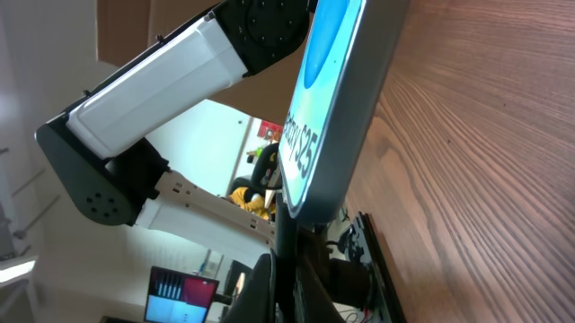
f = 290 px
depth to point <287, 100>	83.2 centimetres
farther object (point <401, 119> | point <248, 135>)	point <248, 135>
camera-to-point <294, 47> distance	23.1 centimetres
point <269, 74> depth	78.9 centimetres
